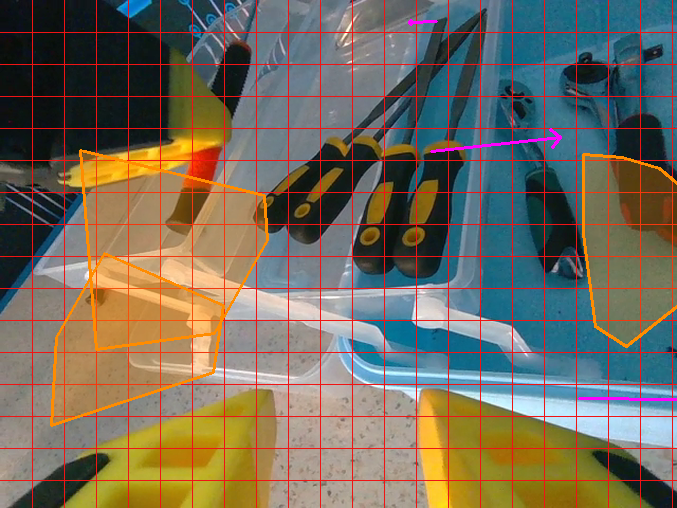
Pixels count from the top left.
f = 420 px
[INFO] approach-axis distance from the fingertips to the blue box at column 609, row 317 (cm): 8.2
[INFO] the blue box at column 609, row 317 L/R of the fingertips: right
